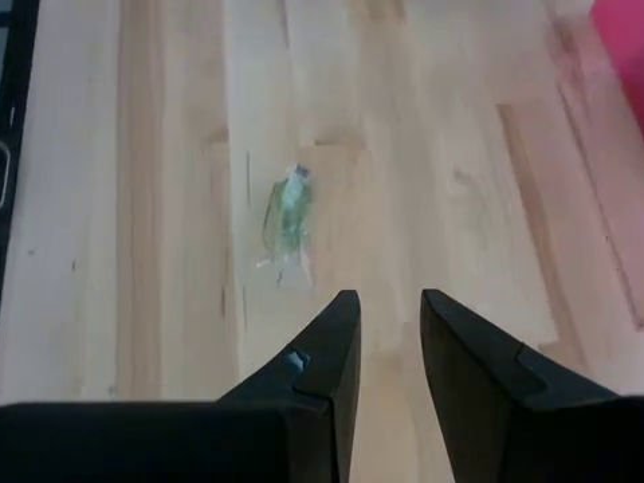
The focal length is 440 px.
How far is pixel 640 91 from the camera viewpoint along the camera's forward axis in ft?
0.834

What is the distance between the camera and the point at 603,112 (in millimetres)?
268

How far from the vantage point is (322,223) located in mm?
267

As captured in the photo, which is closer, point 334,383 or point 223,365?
point 334,383

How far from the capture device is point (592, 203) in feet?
0.823

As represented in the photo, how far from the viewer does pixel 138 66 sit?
319mm

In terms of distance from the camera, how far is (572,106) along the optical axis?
10.70 inches

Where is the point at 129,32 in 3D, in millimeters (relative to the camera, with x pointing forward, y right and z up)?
(330, -140, 153)

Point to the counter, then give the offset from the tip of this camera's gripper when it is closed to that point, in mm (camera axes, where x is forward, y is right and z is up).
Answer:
(468, 201), offset (153, 70, 42)

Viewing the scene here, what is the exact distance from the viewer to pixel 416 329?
0.793 feet

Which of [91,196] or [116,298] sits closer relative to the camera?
[116,298]

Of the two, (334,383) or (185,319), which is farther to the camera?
(185,319)

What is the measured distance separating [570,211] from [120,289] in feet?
0.900

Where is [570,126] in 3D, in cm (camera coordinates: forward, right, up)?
(26.8, 16.1, 7.4)

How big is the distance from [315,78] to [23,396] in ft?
0.854

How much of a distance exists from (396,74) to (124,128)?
18.8 centimetres

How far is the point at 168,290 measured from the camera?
266mm

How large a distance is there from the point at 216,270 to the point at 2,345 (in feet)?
0.427
